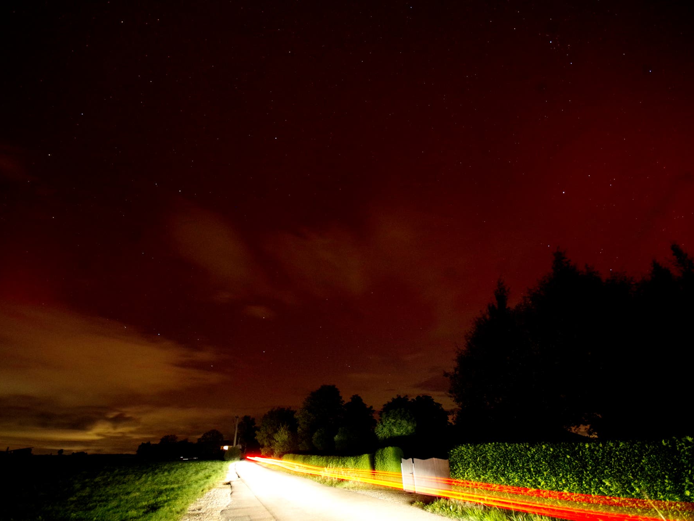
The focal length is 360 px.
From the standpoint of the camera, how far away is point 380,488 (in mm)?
17996

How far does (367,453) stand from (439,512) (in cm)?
1267

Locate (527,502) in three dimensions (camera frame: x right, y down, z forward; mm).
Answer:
(5708, 7724, 11453)

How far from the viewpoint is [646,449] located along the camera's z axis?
927cm

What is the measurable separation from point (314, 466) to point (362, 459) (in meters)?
11.9

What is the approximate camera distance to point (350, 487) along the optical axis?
18860 mm

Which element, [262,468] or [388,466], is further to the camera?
[262,468]

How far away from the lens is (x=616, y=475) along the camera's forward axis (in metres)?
9.78

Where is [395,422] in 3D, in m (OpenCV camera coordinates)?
(3.25, 11.05, 24.26)

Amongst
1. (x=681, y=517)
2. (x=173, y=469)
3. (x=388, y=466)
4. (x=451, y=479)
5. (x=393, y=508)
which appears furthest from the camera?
(x=173, y=469)

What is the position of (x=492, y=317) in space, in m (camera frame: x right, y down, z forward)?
(9.82, 3.95, 24.47)

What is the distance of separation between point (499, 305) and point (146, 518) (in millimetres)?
22397

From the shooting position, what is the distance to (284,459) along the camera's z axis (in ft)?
178

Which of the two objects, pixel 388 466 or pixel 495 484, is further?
pixel 388 466

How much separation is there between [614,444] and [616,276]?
12.8 m

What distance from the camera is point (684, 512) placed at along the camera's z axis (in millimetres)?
8229

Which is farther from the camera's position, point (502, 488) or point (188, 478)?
point (188, 478)

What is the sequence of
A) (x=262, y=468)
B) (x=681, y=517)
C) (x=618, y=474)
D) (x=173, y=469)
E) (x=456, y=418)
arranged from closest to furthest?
(x=681, y=517) → (x=618, y=474) → (x=456, y=418) → (x=173, y=469) → (x=262, y=468)

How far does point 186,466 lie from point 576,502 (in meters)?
42.6

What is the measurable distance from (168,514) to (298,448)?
52.9 metres

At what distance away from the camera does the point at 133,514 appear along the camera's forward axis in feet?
38.1

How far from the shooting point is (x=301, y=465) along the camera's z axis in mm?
38770

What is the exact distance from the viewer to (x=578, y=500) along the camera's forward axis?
10.5m
